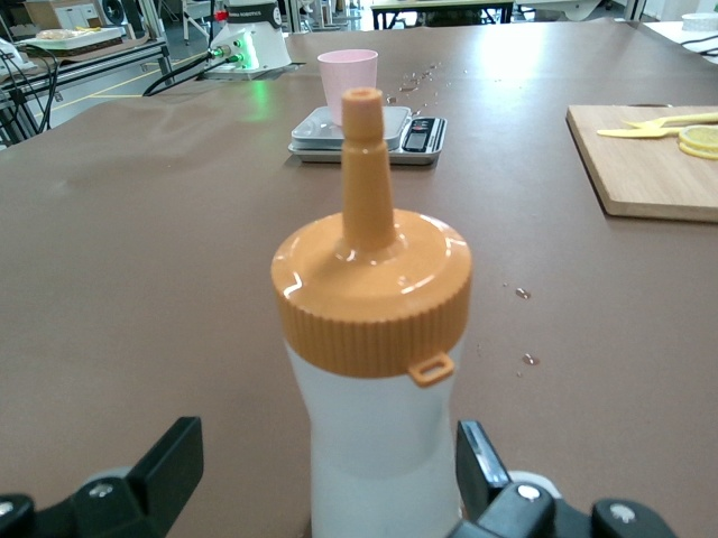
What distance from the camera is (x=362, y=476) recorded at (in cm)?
13.2

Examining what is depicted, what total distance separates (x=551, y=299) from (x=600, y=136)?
1.114ft

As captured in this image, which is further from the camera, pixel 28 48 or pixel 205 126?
pixel 28 48

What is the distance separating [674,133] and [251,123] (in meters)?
0.622

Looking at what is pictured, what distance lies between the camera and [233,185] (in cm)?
54.0

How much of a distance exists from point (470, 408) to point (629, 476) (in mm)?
85

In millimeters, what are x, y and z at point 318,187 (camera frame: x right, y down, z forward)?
(-52, -99, 519)

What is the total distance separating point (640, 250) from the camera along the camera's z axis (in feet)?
1.232

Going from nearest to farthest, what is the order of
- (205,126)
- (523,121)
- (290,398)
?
(290,398), (523,121), (205,126)

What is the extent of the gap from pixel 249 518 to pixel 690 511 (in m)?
0.211

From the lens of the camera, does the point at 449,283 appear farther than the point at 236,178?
No

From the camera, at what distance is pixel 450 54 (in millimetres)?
1144

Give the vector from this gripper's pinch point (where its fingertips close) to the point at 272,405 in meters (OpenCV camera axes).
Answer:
(-0.045, 0.023, 0.104)

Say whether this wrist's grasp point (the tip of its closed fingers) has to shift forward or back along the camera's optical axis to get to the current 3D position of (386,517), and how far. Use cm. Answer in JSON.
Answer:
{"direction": "back", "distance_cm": 2.2}

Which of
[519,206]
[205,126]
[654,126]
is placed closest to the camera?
[519,206]

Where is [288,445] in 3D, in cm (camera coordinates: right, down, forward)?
(-4.1, 9.9, 24.5)

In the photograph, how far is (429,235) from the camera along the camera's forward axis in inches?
4.52

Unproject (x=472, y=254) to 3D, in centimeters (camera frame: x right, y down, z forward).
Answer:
(9.9, -1.4, 38.7)

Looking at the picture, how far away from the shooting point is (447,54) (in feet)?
3.763

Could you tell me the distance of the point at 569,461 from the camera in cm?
22.7

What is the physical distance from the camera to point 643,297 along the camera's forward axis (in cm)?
32.7

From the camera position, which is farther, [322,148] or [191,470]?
[322,148]

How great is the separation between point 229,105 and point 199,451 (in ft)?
2.729

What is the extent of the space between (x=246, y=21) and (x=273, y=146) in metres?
0.562

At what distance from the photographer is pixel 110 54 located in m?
1.580

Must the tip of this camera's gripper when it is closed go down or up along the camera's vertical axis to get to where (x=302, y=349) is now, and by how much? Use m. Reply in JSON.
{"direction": "up", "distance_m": 0.040}

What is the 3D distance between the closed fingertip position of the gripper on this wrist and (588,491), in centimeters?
14.2
